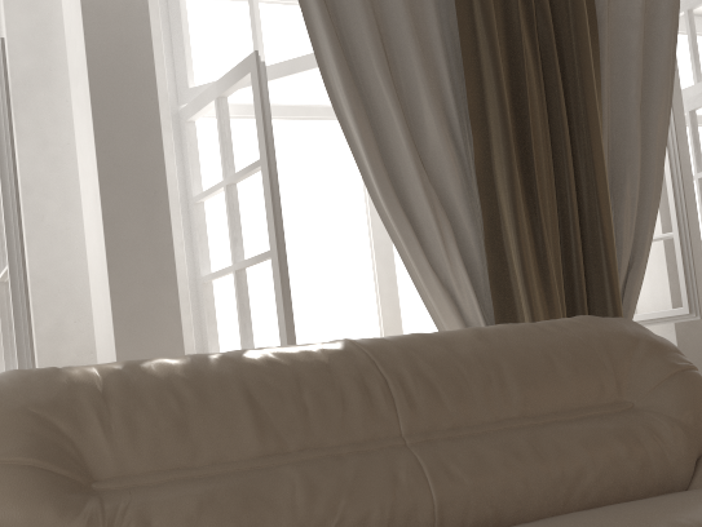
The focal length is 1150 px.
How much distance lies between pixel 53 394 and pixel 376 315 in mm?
2174

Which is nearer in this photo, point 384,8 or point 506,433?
point 506,433

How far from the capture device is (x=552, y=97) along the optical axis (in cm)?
362

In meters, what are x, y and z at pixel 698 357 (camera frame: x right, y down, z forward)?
(1.33, 0.36, 4.30)

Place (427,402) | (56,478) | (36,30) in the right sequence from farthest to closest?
(36,30) > (427,402) > (56,478)

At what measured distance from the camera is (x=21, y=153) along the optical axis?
11.9 ft

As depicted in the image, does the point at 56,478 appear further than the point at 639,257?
No

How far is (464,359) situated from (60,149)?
172 cm

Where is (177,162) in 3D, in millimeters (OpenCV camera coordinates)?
(-586, -344, 3977)

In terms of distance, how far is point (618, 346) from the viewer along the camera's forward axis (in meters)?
2.76

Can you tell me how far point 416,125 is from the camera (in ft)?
11.4

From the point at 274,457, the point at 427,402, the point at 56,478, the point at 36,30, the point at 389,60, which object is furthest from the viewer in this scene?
the point at 36,30

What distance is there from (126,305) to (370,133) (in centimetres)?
86

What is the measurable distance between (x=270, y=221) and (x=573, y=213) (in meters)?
0.96

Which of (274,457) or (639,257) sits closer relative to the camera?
(274,457)

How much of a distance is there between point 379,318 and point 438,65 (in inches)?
43.6

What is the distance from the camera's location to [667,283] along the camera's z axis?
429cm

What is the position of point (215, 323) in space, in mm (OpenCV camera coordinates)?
(-453, 203, 3902)

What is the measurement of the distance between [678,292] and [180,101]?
77.4 inches

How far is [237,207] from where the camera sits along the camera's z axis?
12.0 ft

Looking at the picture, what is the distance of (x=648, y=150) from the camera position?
12.7ft

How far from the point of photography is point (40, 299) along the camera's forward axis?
360cm

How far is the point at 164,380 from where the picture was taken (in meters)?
2.29
